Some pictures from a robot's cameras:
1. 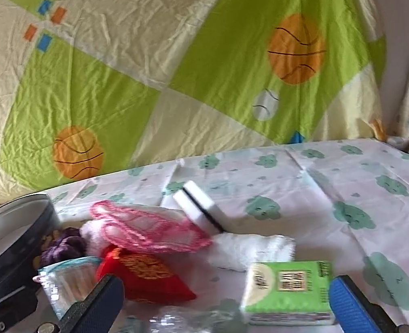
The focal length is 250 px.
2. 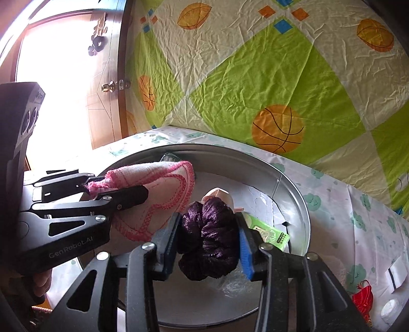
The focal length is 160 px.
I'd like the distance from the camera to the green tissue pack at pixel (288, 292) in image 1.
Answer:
~149 millimetres
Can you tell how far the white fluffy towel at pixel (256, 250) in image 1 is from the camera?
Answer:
~200 millimetres
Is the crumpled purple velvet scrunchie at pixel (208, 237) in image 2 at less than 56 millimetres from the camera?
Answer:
No
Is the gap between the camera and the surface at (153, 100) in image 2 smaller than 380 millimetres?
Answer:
No
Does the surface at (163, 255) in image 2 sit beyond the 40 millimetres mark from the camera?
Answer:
Yes
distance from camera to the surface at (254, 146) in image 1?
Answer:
~558 millimetres
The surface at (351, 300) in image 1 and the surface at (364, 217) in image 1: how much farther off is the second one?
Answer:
~170 millimetres
